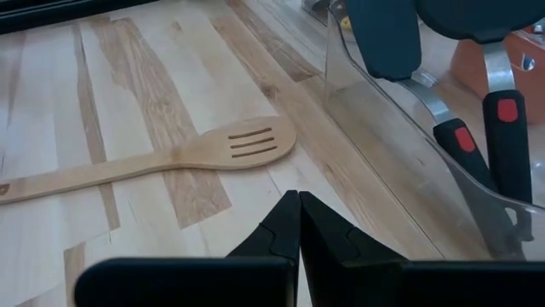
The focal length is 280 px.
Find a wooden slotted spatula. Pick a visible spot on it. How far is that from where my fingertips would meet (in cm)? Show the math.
Where the fingertips would meet: at (299, 201), depth ≈ 10.9 cm
Wooden slotted spatula: at (254, 141), depth ≈ 27.9 cm
Ahead = object depth - fingertip depth = 27.9 - 10.9 = 17.0 cm
Right of the fingertips ≈ -2.9 cm
Down from the fingertips ≈ -3.2 cm
Distance = √(ahead² + right² + down²) = √(17.0² + (-2.9)² + (-3.2)²) = 17.5 cm
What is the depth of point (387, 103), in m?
0.20
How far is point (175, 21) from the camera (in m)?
0.42
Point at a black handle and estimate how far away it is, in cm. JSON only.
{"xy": [504, 110], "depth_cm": 22.2}
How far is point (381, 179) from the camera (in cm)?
25.7
